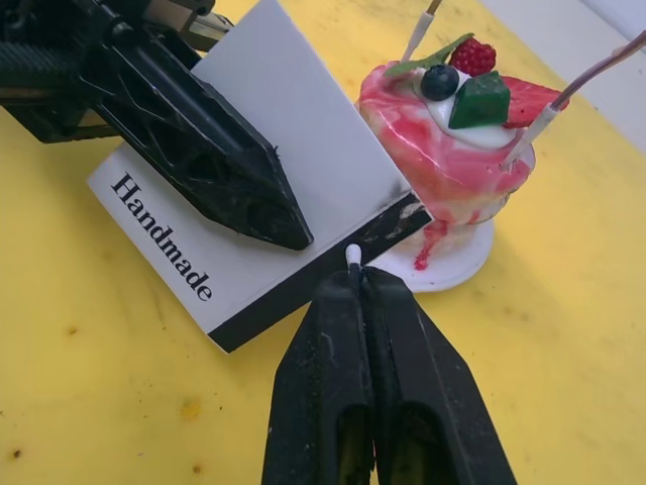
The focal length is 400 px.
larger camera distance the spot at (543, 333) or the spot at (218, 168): spot at (543, 333)
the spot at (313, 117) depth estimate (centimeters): 10.7
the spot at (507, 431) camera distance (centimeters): 16.9
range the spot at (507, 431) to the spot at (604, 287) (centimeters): 13.0
